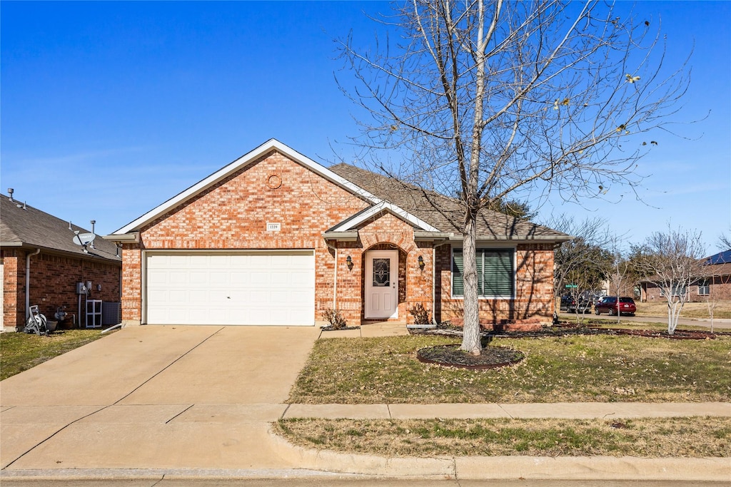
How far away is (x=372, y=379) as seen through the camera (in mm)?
9688

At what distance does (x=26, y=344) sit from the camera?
14.4 meters

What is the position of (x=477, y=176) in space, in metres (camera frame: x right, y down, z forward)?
(2.29, -1.37, 10.88)

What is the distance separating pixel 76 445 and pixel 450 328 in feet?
33.2

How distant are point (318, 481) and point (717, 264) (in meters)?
43.4

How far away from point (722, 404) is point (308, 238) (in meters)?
11.0

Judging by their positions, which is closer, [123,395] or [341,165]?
[123,395]

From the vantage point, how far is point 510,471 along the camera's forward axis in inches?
233

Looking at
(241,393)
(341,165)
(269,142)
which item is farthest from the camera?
(341,165)

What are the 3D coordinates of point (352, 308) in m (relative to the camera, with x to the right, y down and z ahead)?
(-0.38, 1.88, 15.45)

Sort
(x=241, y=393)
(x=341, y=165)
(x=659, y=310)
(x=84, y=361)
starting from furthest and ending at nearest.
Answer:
(x=659, y=310), (x=341, y=165), (x=84, y=361), (x=241, y=393)

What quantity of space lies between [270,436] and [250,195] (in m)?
10.3

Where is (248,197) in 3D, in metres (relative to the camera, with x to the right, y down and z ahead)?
(-3.57, -1.40, 16.30)

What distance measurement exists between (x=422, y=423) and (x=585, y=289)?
26008 mm

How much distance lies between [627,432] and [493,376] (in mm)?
2988

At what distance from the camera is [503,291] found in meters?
16.8

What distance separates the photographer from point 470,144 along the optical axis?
411 inches

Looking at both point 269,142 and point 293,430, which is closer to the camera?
point 293,430

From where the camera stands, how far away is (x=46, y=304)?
706 inches

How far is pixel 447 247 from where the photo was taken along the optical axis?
1662cm

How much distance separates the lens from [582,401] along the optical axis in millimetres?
8531

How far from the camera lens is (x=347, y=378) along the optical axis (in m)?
9.87

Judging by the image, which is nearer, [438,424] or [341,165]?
[438,424]
